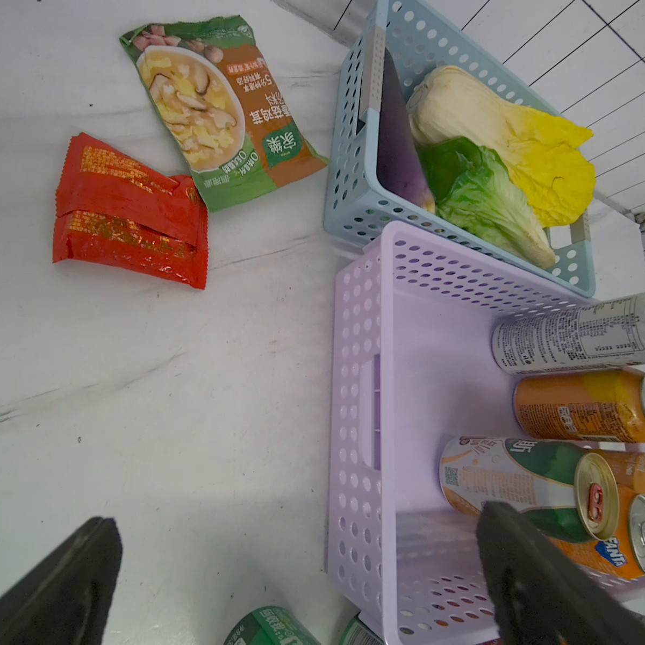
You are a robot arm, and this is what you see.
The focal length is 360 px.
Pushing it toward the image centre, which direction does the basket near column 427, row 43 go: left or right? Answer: left
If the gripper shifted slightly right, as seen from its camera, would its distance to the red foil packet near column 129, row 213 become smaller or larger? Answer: larger
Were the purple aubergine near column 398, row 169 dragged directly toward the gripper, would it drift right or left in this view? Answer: left
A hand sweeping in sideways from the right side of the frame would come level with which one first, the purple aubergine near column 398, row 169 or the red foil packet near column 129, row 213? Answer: the purple aubergine
